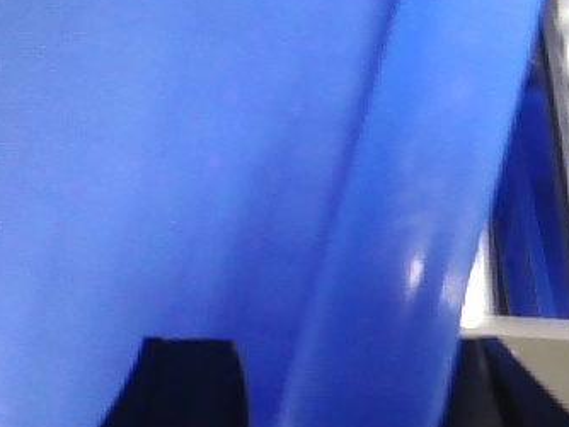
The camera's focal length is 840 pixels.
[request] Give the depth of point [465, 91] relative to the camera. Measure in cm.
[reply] 12.9 centimetres
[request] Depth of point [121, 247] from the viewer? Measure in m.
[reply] 0.252 metres
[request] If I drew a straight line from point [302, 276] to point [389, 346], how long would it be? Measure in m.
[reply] 0.112 metres
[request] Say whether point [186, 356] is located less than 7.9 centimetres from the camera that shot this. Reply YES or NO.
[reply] NO
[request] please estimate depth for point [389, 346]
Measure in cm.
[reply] 10.4 centimetres
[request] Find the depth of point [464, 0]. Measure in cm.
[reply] 13.8 centimetres
